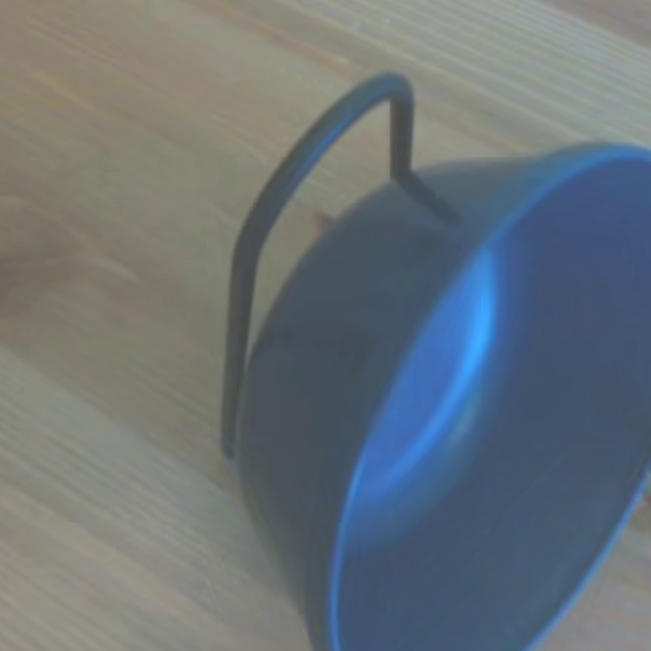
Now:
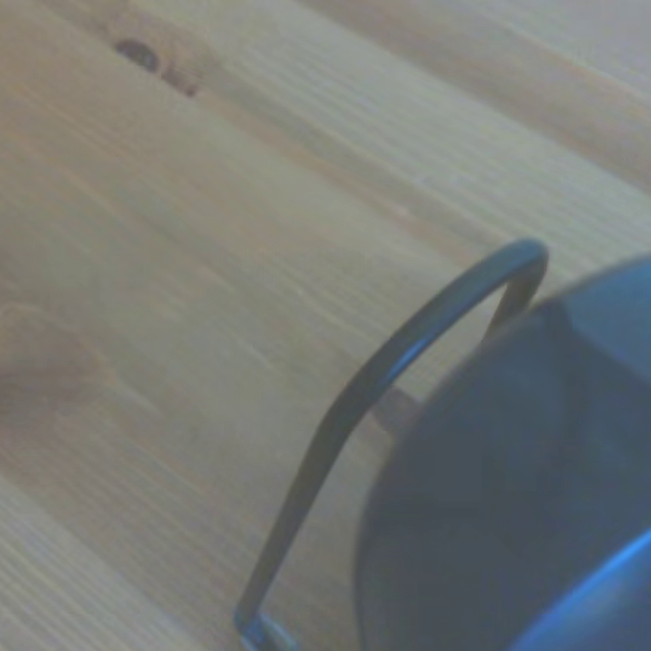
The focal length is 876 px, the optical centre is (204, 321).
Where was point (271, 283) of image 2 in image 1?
[228, 147]
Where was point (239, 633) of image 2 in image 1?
[227, 457]
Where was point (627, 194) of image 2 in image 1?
[560, 15]
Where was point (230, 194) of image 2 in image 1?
[181, 67]
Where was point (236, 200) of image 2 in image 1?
[187, 72]
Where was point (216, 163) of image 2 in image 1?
[165, 38]
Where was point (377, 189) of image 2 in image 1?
[320, 42]
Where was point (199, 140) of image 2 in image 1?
[146, 18]
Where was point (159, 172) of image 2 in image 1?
[112, 54]
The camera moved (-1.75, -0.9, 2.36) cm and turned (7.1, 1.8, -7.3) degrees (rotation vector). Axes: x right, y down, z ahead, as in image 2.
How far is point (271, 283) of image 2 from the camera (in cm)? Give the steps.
Same point in image 1: (228, 147)
Lens distortion: small
With the camera's turn undone = (228, 147) rotated by (-7.1, -1.8, 7.3) degrees = (215, 260)
Shift in x = 215 - 271 = -56 px
Pixels from centre = 215 - 204 = 11 px
Depth = (focal length · move right - pixels from centre · move ahead) / shift = (876 · (-1.75) - 11 · 2.36) / (-56) = (-1533 - 25.96) / (-56) = -1558.96 / (-56) = 27.8 cm
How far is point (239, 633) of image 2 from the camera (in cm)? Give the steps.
Same point in image 1: (227, 457)
Lens distortion: small
With the camera's turn undone = (227, 457) rotated by (-7.1, -1.8, 7.3) degrees = (175, 571)
Shift in x = 175 - 239 = -64 px
Pixels from centre = 175 - 204 = -29 px
Depth = (focal length · move right - pixels from centre · move ahead) / shift = (876 · (-1.75) - (-29) · 2.36) / (-64) = (-1533 - (-68.44)) / (-64) = -1464.56 / (-64) = 22.9 cm
